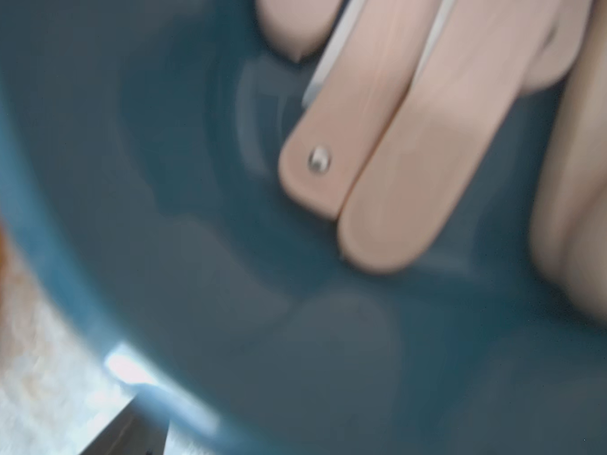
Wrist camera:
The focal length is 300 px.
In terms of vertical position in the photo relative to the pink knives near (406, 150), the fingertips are further down.
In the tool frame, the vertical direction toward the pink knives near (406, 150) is up.
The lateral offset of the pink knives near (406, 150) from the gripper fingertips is 0.030 metres right.
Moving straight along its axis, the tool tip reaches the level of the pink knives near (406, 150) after 0.008 metres.
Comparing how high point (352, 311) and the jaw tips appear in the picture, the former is higher.
